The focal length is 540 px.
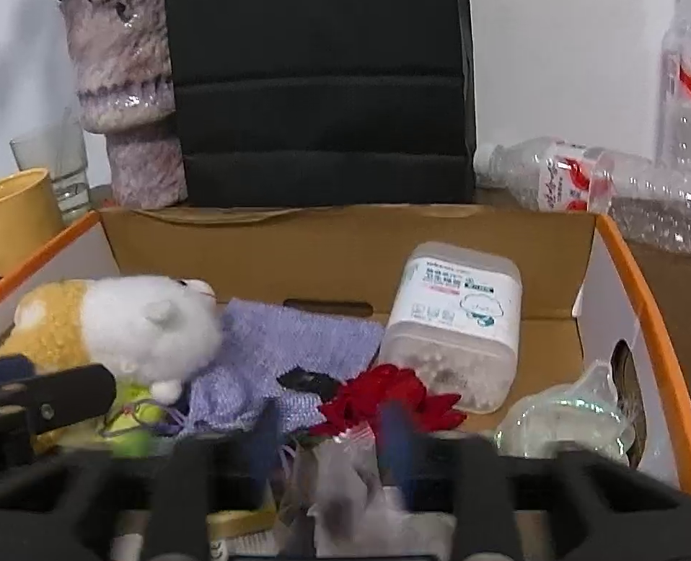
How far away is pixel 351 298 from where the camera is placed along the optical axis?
33.1cm

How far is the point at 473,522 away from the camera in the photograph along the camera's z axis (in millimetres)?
66

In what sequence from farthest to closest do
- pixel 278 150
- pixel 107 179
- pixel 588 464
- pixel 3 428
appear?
pixel 107 179 > pixel 278 150 > pixel 3 428 > pixel 588 464

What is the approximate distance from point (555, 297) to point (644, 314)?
0.361 feet

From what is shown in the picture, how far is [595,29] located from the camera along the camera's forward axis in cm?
40.9

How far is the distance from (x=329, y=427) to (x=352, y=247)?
0.122 m

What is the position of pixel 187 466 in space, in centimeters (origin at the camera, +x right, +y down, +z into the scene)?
(-2.5, 3.0, 8.0)

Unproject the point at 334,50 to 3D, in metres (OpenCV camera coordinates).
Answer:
(-0.008, -0.177, 0.387)

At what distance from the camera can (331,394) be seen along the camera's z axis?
254 millimetres

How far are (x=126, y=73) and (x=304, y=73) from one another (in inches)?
7.15

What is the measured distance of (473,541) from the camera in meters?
0.062

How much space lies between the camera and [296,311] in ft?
1.053

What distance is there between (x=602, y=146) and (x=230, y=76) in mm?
347

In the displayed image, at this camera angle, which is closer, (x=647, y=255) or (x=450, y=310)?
(x=450, y=310)

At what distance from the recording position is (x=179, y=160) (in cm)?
52.8

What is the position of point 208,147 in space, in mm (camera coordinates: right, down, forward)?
(-121, -119, 458)

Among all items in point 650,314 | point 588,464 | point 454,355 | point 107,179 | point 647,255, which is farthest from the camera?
point 107,179

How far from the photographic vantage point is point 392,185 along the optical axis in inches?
16.65

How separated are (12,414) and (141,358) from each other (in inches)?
4.73

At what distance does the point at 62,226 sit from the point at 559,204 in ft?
1.488

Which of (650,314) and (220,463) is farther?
(650,314)

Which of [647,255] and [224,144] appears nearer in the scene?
[647,255]

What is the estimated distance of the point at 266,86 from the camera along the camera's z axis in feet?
1.373
